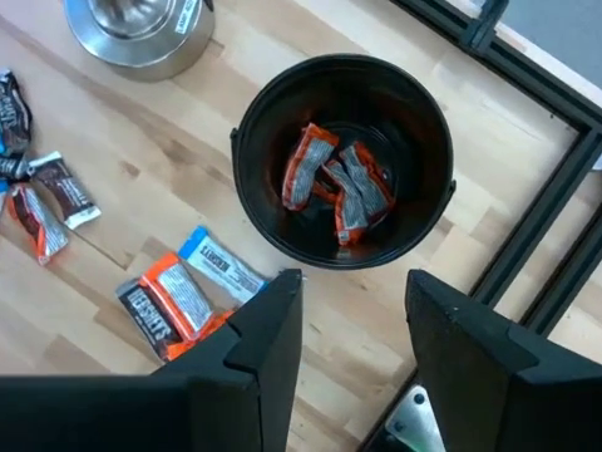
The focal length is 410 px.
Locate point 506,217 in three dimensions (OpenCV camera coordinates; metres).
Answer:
(0.196, -0.008, 0.376)

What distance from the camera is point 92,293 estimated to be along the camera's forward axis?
0.411m

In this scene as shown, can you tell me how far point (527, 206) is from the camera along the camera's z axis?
374 millimetres

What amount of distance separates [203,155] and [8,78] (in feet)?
0.663

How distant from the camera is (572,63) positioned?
1149mm

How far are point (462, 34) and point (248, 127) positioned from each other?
0.734ft

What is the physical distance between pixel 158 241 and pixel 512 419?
1.268ft

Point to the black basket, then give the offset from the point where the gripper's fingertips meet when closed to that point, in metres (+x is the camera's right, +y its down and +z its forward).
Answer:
[341, 163], offset (0.020, -0.075, 0.267)

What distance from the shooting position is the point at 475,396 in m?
0.068

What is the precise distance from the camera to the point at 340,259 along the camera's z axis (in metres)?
0.287

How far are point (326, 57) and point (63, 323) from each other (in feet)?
1.162

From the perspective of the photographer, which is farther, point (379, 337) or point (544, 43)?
point (544, 43)

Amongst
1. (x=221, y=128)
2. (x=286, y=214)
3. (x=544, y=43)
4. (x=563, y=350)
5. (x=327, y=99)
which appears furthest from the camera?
(x=544, y=43)

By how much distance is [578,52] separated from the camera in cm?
114.8

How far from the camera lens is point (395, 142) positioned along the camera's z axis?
14.59 inches

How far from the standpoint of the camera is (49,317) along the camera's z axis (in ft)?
1.359

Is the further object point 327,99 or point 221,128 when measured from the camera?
point 221,128

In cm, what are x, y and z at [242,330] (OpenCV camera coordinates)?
(-1.0, 1.8, 7.2)
